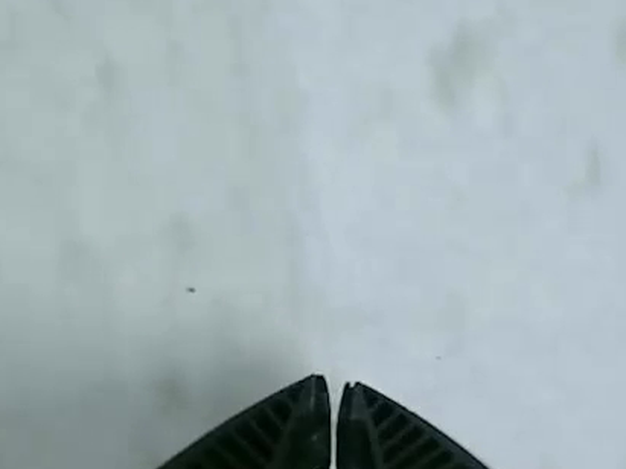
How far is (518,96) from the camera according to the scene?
156 millimetres

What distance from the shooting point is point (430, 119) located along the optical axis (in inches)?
5.94

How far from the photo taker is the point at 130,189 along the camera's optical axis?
13.6 cm

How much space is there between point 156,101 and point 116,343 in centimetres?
4.7

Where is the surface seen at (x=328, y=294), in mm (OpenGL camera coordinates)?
(3, -12, -141)

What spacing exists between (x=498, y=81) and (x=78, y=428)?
114 millimetres

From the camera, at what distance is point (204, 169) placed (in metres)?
0.139

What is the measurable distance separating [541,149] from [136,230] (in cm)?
9.0

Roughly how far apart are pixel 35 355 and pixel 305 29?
8.3 cm

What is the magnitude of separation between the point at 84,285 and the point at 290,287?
3.9 centimetres

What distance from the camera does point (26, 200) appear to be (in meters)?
0.132

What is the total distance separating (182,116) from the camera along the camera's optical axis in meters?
0.140

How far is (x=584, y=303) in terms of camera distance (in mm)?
153

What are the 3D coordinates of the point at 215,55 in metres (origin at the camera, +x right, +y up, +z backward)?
(-0.019, 0.036, -0.143)

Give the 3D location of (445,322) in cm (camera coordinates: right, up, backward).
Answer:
(2.9, -1.9, -14.6)

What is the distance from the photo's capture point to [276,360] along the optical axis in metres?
0.137

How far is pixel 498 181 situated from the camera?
152mm

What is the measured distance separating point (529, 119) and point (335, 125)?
0.046 metres
